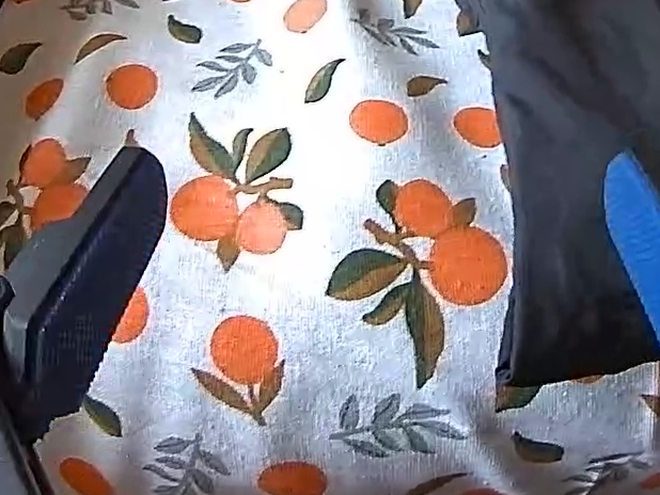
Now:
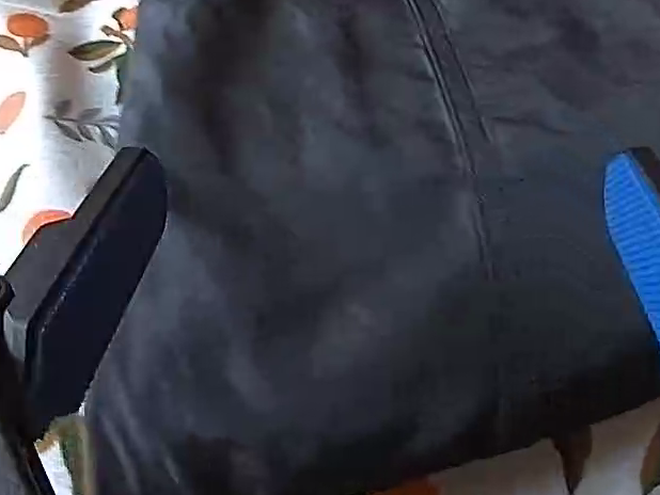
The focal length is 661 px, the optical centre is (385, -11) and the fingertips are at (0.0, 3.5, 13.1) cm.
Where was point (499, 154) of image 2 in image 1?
out of view
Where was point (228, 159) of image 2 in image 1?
[595, 66]
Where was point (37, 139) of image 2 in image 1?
[348, 38]
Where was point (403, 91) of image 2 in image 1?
out of view
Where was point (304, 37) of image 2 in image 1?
out of view
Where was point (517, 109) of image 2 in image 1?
out of view
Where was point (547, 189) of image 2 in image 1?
out of view
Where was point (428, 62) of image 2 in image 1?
out of view
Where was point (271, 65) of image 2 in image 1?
out of view
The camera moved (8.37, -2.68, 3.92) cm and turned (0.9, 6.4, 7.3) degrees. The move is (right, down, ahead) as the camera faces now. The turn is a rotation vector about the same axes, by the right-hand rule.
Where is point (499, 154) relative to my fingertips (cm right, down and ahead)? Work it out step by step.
Match in image 1: out of view, so can't triangulate
Depth by eye ≈ 17.1 cm
Right of the camera = (x − centre x) × depth / focal length = (499 − 385) × 17.1 / 661 = 2.9 cm
Down from the camera = (y − centre y) × depth / focal length = (154 − (-11)) × 17.1 / 661 = 4.3 cm
Offset = (right, down, depth) − fingertips = (2.9, 4.3, 17.1) − (0.0, 3.5, 13.1) = (2.9, 0.8, 4.0) cm
If I closed now, would that point be between the fingertips? no
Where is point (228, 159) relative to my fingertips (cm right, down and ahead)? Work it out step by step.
Match in image 1: (595, 66)
Lens distortion: small
With the camera's turn undone = (595, 66) rotated by (-0.9, -6.4, -7.3) degrees = (525, 52)
Shift in x = 525 − 228 = 297 px
Pixels from centre = 525 − 385 = 140 px
Depth = (focal length × move right − pixels from centre × move ahead) / shift = (661 × 8.37 − 140 × 3.92) / 297 = (5532.57 − 548.8) / 297 = 4983.77 / 297 = 16.8 cm
Right of the camera ≈ -4.2 cm
Down from the camera ≈ 4.5 cm
Offset = (right, down, depth) − fingertips = (-4.2, 4.5, 16.8) − (0.0, 3.5, 13.1) = (-4.2, 1.0, 3.7) cm
If I closed now, would that point be between the fingertips? no
